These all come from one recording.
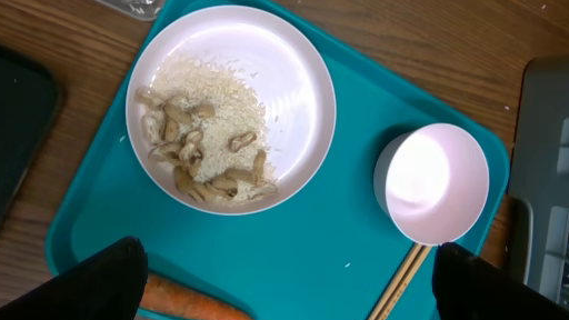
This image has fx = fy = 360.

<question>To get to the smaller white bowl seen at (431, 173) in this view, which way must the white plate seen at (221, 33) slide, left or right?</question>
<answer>right</answer>
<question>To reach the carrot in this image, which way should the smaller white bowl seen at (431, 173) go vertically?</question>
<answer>down</answer>
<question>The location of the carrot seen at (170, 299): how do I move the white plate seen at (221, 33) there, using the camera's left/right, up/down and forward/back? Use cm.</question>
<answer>left 4.0 centimetres, down 23.2 centimetres and back 2.1 centimetres</answer>
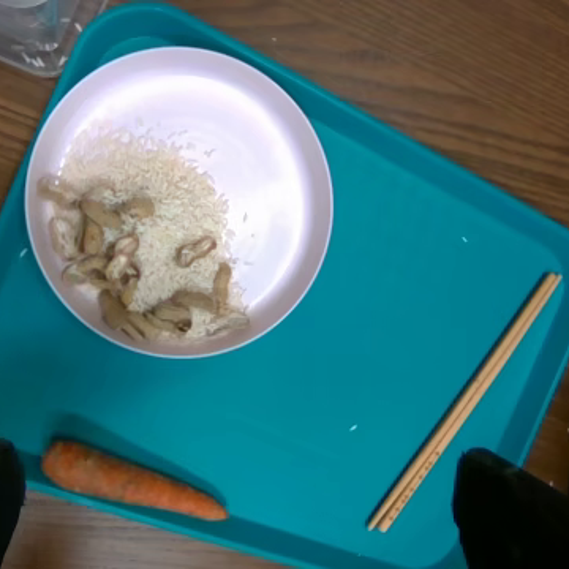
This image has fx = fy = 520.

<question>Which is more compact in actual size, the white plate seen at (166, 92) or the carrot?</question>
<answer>the carrot</answer>
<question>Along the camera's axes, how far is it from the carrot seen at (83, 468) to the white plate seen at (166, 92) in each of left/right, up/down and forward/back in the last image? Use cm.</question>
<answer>right 4.9 centimetres, up 22.7 centimetres and forward 0.8 centimetres</answer>
